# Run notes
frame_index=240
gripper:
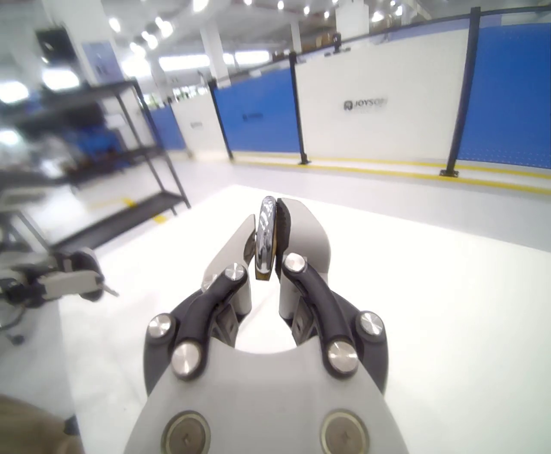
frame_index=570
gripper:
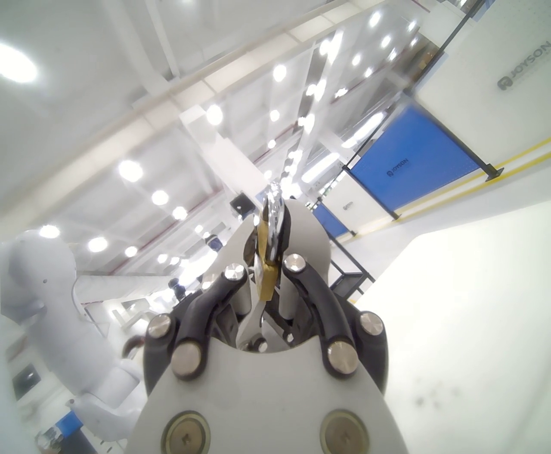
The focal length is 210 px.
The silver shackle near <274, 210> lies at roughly 0.10 m from the camera.
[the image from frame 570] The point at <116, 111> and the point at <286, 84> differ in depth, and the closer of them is the point at <116, 111>.
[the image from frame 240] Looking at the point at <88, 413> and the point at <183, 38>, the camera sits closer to the point at <88, 413>.
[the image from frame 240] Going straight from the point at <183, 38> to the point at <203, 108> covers 2.36 m.
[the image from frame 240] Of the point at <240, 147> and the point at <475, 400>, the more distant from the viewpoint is the point at <240, 147>.
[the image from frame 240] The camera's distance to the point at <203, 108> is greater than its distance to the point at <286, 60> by 0.87 m.
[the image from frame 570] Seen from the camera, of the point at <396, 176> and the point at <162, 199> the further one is the point at <162, 199>.
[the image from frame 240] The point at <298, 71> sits 2.03 m from the camera.
